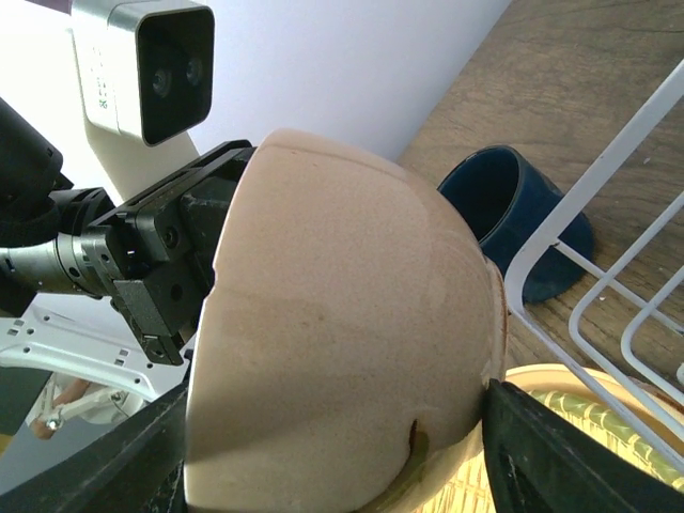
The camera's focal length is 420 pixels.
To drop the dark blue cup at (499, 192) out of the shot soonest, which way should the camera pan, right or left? left
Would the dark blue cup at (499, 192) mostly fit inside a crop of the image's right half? yes
